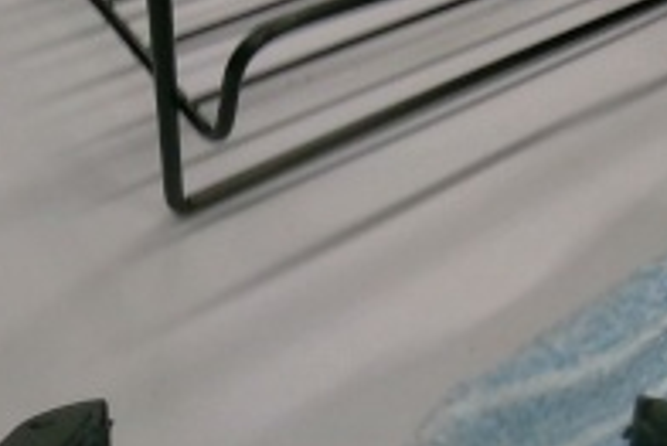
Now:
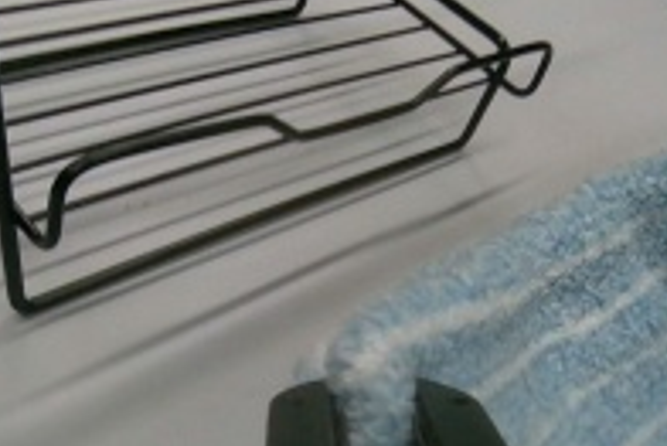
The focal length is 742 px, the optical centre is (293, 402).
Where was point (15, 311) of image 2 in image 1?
[172, 211]
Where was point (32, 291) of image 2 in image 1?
[190, 186]
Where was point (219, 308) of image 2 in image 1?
[397, 204]
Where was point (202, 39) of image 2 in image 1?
out of view
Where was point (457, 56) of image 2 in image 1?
out of view
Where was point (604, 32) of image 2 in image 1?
out of view
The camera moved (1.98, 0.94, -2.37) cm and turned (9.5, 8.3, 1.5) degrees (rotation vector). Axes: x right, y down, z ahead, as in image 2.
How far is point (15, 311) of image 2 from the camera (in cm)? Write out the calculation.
Same point in image 1: (172, 211)
Lens distortion: small
With the camera's turn undone = (172, 211) rotated by (-9.5, -8.3, -1.5) degrees = (60, 338)
Shift in x = 60 − 15 = 45 px
Pixels from centre = 60 − 293 = -233 px
Depth = (focal length × move right − pixels from centre × move ahead) / shift = (742 × 1.98 − (-233) × (-2.37)) / 45 = (1469.16 − 552.21) / 45 = 916.95 / 45 = 20.4 cm
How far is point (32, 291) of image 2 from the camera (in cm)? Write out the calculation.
Same point in image 1: (190, 186)
Lens distortion: small
With the camera's turn undone = (190, 186) rotated by (-9.5, -8.3, -1.5) degrees = (79, 314)
Shift in x = 79 − 32 = 47 px
Pixels from centre = 79 − 293 = -214 px
Depth = (focal length × move right − pixels from centre × move ahead) / shift = (742 × 1.98 − (-214) × (-2.37)) / 47 = (1469.16 − 507.18) / 47 = 961.98 / 47 = 20.5 cm
